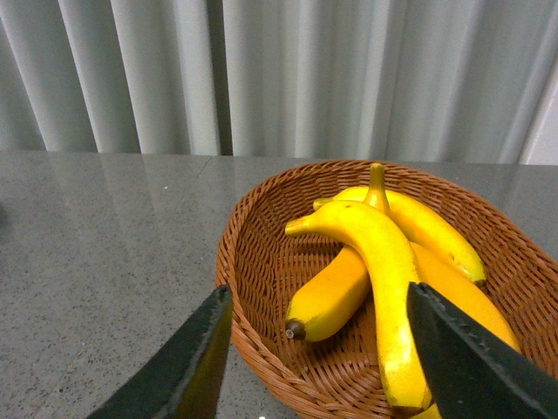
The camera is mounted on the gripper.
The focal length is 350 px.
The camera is 22.8 centimeters above the table.
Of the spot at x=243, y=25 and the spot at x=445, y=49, the spot at x=445, y=49 is lower.
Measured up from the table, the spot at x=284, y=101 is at 8.9 centimeters.
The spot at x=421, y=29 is 20.7 centimeters above the table.
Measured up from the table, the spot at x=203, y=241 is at 0.0 centimeters.
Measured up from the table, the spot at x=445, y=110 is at 8.4 centimeters.
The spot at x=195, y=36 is 19.6 centimeters above the table.
